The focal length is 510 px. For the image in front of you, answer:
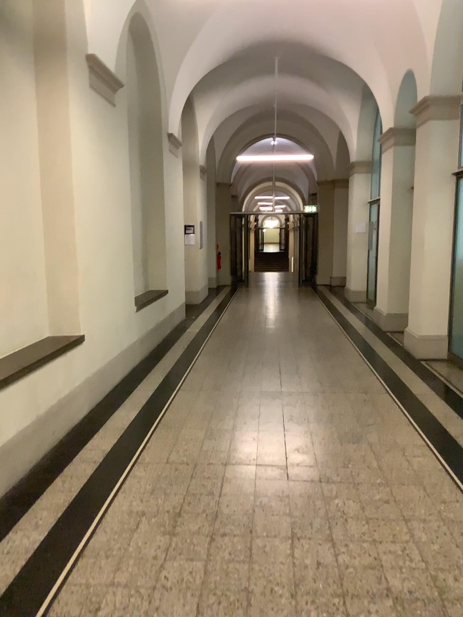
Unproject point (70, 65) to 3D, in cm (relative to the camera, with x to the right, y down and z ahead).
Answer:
(-130, -191, 415)

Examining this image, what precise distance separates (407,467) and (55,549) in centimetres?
216

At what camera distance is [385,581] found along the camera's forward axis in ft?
7.32

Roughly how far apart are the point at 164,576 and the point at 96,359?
8.50ft

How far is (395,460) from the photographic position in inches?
134

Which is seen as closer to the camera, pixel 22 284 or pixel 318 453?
pixel 318 453

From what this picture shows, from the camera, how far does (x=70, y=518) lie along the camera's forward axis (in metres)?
2.73

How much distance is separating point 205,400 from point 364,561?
244 cm

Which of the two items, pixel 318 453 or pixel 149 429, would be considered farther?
pixel 149 429

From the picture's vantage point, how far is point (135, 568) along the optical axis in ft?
7.61

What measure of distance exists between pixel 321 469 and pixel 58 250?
8.65 ft

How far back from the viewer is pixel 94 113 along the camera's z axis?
14.9 feet

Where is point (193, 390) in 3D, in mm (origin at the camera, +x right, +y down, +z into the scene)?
(-360, 851, 4918)

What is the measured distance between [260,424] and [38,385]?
5.54 feet

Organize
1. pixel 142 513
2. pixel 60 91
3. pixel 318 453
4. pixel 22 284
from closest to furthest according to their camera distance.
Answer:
pixel 142 513 → pixel 318 453 → pixel 22 284 → pixel 60 91

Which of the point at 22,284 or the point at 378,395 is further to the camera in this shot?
the point at 378,395

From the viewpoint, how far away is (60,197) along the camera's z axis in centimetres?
416

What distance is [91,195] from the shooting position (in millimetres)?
4492

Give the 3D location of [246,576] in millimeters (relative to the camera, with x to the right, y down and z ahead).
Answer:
(68, 1213, 2268)

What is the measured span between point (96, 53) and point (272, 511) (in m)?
4.09

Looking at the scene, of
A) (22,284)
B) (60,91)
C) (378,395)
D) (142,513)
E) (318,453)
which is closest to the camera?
(142,513)

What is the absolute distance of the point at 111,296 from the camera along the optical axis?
492 cm

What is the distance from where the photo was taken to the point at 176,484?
10.1ft
